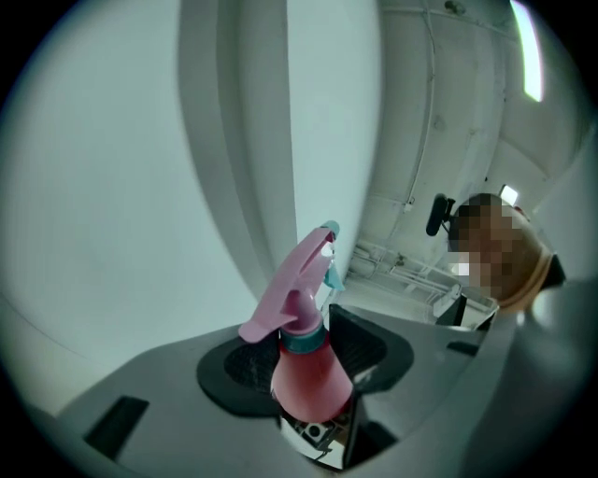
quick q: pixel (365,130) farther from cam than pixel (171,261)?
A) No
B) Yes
B)
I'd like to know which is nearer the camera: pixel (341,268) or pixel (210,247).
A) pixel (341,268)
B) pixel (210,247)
B)
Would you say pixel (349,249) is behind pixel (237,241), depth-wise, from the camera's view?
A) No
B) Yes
B)
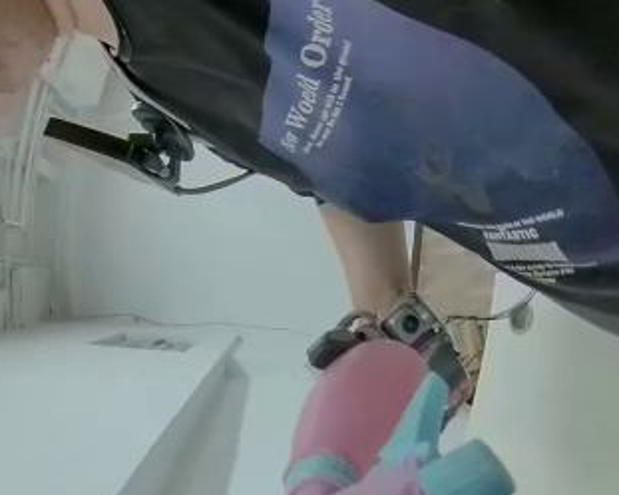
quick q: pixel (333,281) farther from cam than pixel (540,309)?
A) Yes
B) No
A)
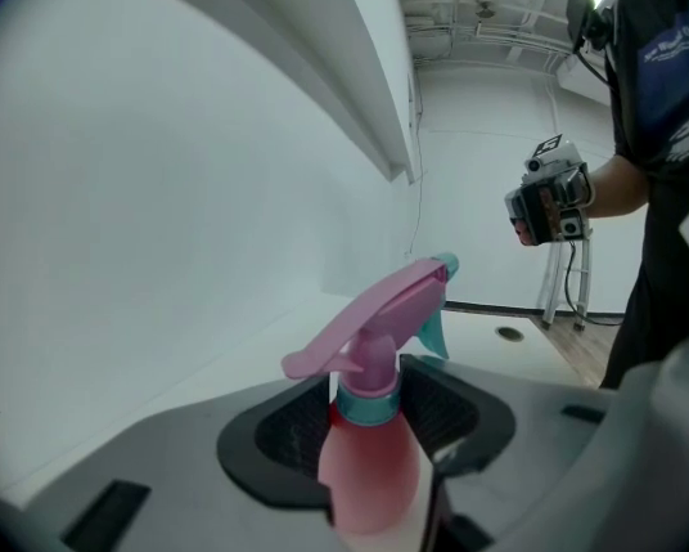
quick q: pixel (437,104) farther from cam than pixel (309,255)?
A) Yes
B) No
A)
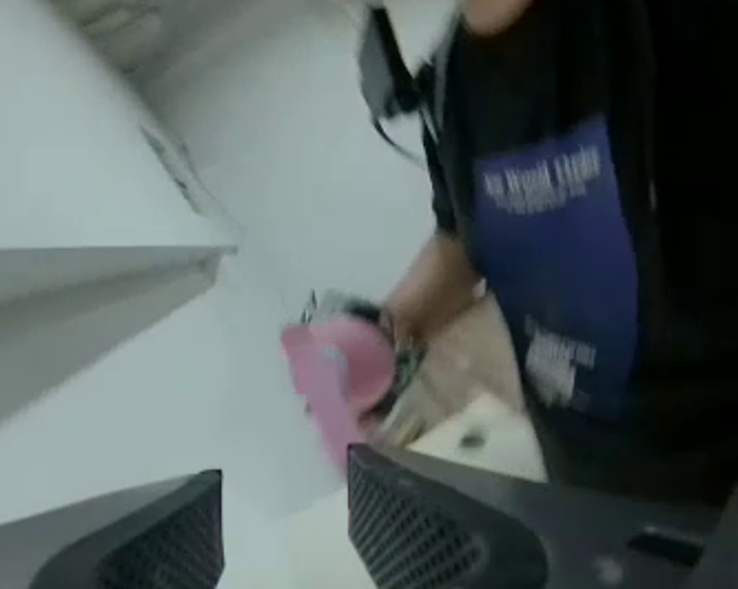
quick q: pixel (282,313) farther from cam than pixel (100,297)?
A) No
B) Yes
B)
